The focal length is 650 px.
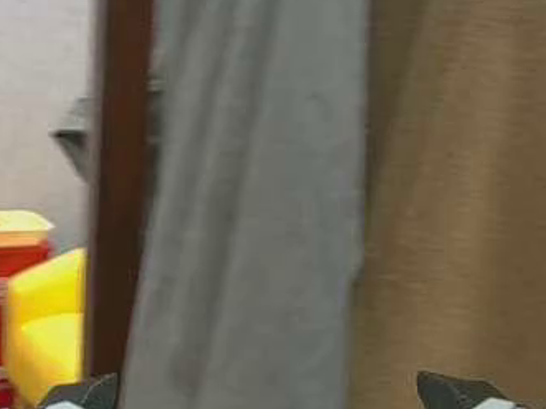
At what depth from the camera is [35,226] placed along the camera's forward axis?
1.866 m

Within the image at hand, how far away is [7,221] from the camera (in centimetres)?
184.6

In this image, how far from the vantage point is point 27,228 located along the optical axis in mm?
1837

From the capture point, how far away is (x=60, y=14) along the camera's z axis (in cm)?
197.2

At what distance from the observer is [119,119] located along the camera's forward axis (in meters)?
0.504

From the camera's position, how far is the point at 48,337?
1.685m

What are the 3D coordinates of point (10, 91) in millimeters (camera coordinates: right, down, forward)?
(-784, -337, 1913)

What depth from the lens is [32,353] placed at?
5.453 ft

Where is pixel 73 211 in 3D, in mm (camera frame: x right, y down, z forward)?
(-649, 25, 2081)

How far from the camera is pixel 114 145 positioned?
0.508 meters

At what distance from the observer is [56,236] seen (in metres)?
2.068

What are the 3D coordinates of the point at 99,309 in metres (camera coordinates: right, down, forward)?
(-0.143, 0.087, 0.527)
